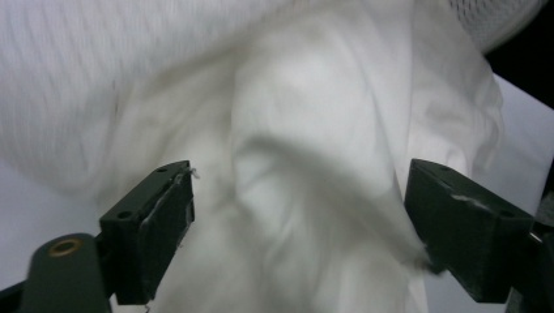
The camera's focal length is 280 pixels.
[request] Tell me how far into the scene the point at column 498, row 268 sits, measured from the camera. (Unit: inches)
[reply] I'd say 2.5 inches.
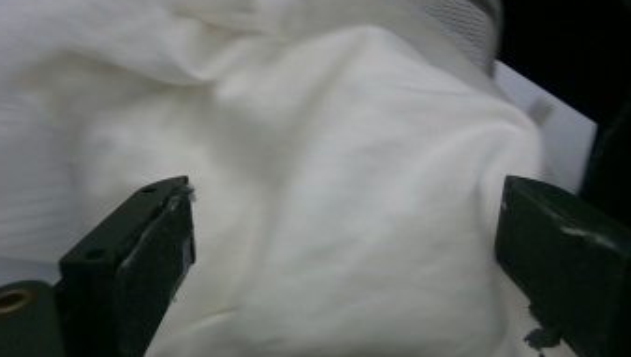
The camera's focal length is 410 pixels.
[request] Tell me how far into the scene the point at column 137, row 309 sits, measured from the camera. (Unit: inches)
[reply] I'd say 2.8 inches.
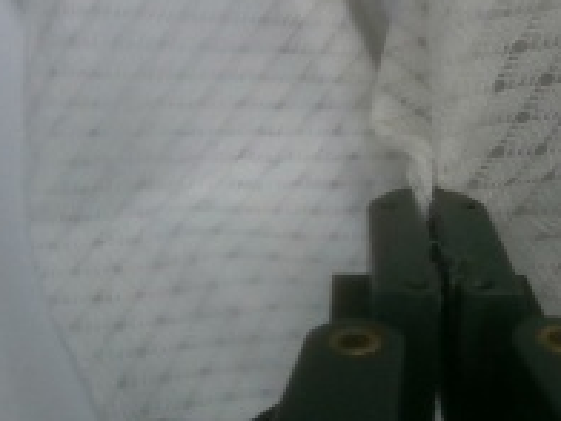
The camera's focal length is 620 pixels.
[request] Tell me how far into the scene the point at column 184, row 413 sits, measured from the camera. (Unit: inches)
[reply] I'd say 4.6 inches.
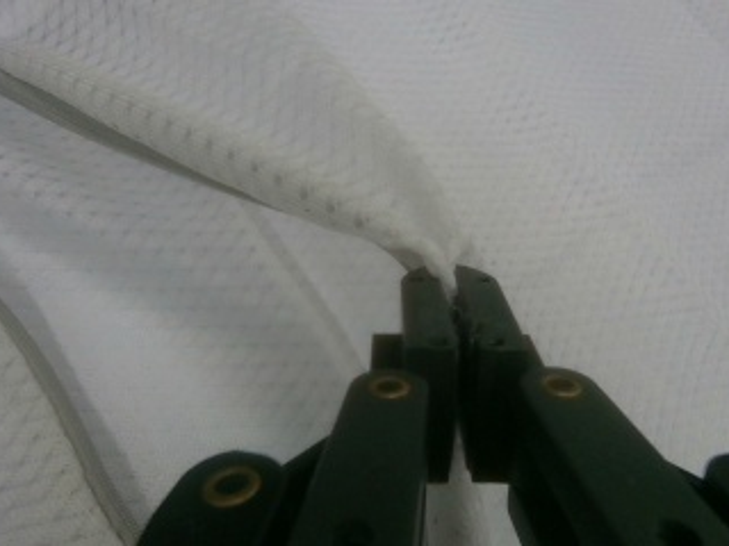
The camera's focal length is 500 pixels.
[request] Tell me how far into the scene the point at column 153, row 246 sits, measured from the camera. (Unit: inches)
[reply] I'd say 6.7 inches.
